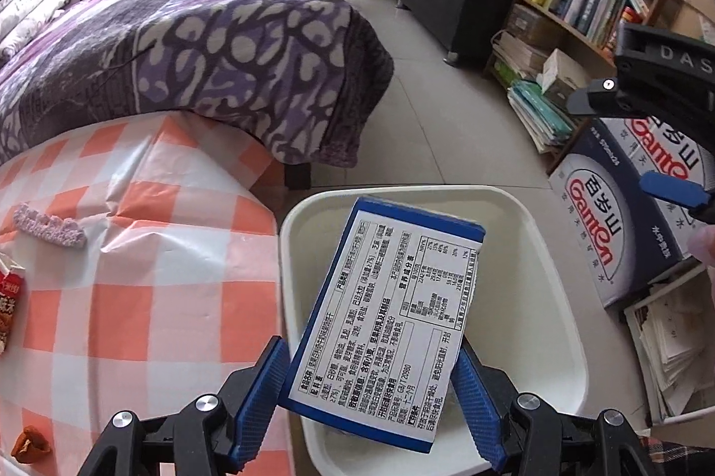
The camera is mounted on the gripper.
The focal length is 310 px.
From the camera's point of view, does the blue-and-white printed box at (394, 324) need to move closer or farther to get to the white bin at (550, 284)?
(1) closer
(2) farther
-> (2) farther
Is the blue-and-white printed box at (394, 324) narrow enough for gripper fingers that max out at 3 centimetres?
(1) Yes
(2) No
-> (2) No
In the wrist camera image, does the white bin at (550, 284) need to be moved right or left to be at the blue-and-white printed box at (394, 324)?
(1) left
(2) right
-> (1) left
